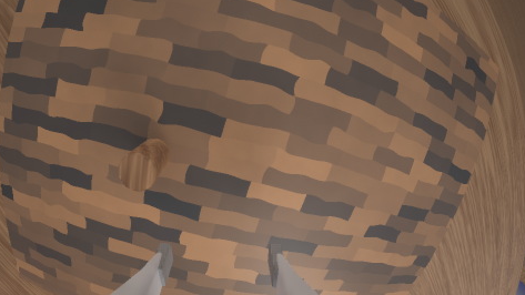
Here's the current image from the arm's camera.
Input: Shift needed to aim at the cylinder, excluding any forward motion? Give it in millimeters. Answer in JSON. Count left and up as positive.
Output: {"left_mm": 41, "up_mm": 65}
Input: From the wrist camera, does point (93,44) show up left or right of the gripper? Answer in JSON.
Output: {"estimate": "left"}
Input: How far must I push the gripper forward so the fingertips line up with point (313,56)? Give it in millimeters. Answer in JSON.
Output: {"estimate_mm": 43}
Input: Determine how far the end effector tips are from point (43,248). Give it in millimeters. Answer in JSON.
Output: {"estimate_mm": 199}
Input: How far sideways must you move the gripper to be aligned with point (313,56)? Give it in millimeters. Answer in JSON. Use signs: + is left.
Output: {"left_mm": -66}
